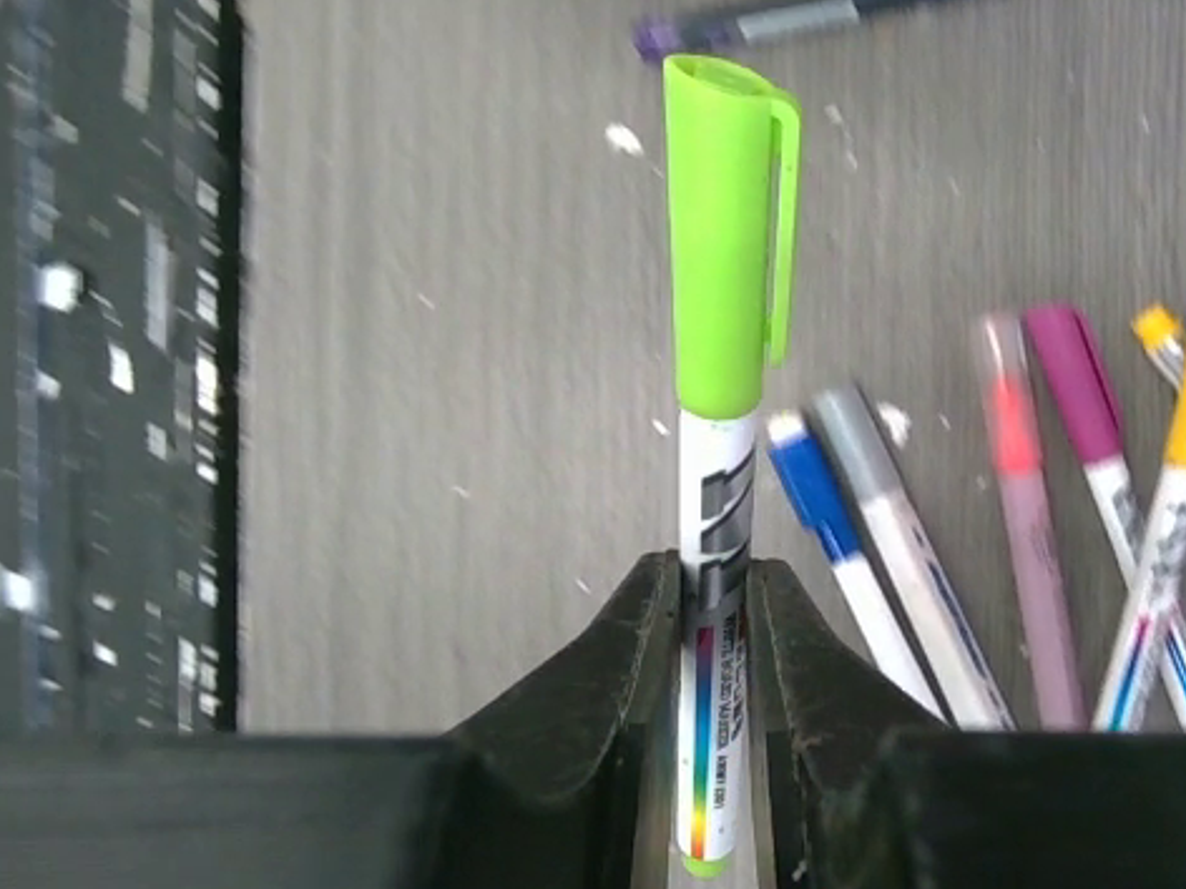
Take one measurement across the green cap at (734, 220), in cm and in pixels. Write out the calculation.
Real size: about 4.1 cm
Edges: (731, 64), (740, 416)
Size in the image = sqrt((740 - 731)^2 + (416 - 64)^2) = 352 px
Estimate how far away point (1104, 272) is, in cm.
24.9
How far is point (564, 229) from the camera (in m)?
0.274
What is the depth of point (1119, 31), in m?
0.247
